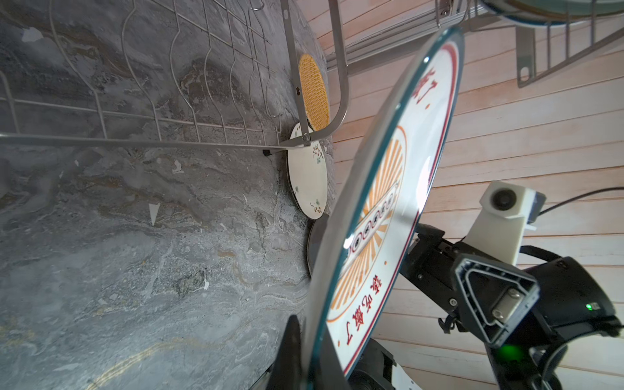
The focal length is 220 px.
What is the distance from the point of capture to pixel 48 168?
0.478 feet

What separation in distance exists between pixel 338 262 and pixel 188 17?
0.320 metres

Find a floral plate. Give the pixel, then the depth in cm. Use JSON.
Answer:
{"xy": [309, 172], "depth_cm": 49.6}

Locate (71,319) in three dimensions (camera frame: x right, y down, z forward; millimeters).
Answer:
(-161, 76, 150)

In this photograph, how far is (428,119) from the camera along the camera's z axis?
13.5cm

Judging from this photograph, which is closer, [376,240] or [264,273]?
[376,240]

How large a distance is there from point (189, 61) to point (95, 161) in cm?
14.8

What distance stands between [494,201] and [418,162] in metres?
0.130

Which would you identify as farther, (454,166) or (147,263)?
(454,166)

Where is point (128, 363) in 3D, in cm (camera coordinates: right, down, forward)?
(-14.3, 12.2, 17.6)

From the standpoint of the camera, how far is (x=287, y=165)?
389 millimetres

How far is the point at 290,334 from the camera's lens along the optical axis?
3.11 inches

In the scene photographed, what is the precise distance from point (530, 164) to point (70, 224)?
84.8 centimetres

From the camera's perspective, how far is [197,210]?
0.241 m

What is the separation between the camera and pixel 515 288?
7.23 inches

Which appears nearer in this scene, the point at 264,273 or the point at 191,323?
the point at 191,323

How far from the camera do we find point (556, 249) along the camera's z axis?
0.536 m

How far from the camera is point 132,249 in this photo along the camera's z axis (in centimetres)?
18.5
